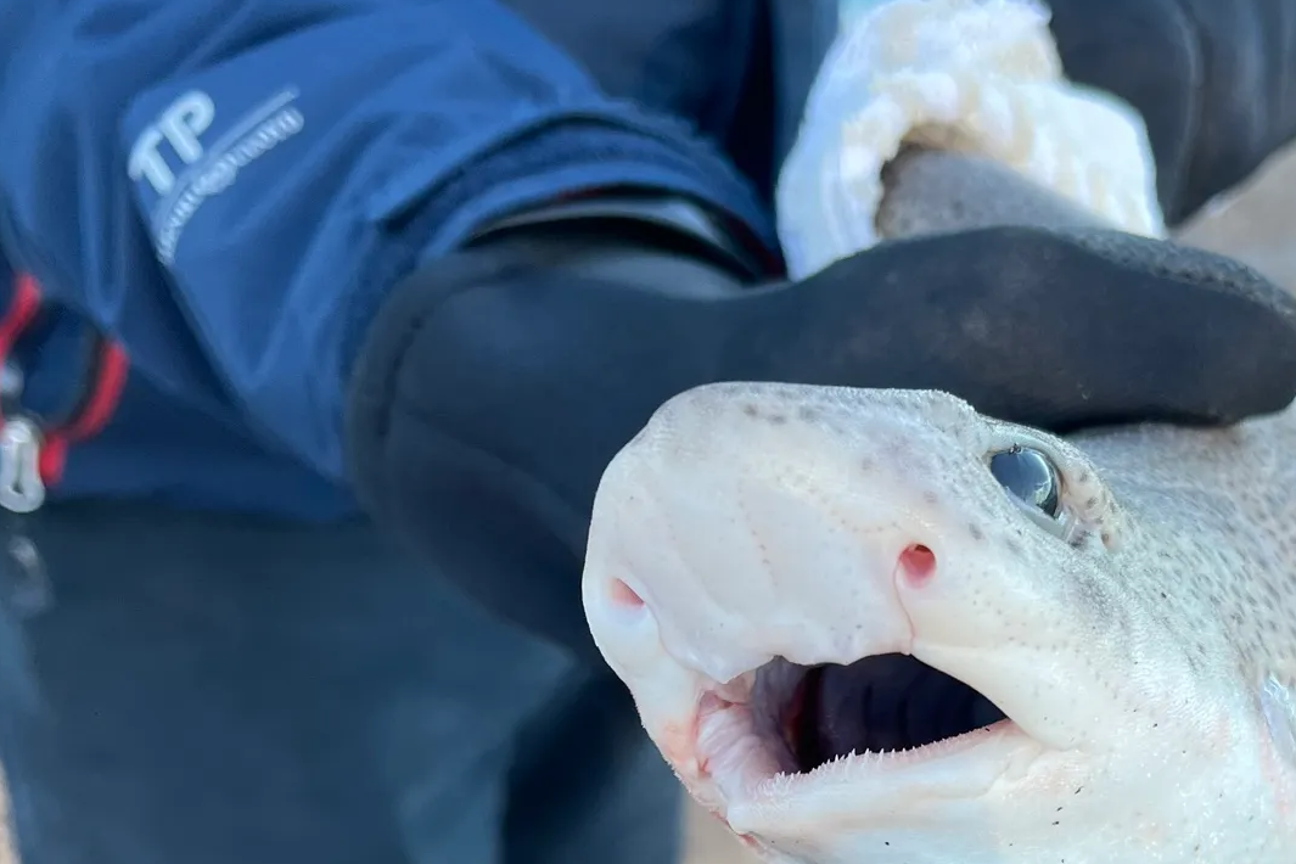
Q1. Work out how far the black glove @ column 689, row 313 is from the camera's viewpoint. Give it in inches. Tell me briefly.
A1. Roughly 19.5 inches.

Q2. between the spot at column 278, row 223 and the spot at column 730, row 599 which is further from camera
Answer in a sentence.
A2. The spot at column 278, row 223 is more distant.

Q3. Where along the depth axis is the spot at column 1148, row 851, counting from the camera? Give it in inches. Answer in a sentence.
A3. I'd estimate 18.7 inches.

